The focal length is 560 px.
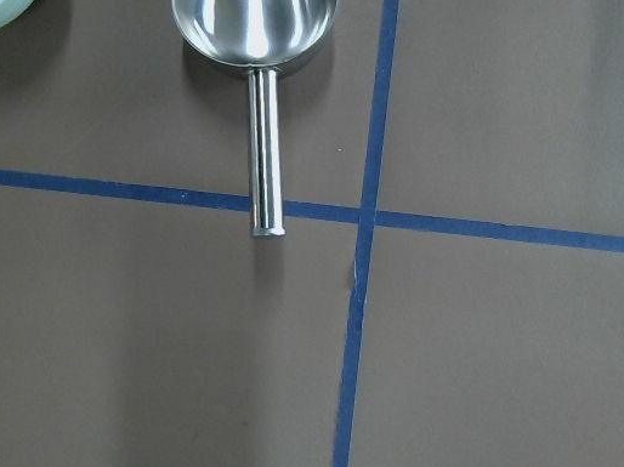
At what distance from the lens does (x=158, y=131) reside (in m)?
0.358

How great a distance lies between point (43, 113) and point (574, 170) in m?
0.342

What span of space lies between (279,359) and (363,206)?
0.362ft

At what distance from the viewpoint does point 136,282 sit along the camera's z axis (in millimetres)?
358

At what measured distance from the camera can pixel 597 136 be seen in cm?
35.4

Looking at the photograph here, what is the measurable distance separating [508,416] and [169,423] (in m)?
0.213

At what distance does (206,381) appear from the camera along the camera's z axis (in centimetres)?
35.9

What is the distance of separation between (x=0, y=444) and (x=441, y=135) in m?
0.341

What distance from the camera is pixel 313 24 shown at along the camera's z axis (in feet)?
1.071

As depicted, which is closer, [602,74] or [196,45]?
[196,45]

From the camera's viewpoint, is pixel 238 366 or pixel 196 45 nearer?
pixel 196 45

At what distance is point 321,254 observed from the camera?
0.357 metres

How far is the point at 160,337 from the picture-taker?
35.9 cm

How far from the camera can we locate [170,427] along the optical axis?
0.359 metres

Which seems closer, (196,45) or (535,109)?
(196,45)

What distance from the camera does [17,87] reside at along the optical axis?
14.10 inches

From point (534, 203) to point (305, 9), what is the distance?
0.614 feet

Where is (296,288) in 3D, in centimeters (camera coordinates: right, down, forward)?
(-1.0, 3.5, 35.8)

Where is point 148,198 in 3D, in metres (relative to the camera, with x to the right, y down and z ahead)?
(-0.104, -0.023, 0.358)

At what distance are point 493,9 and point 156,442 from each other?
0.349 m

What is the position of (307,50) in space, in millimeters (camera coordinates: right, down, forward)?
(-2, -104, 313)
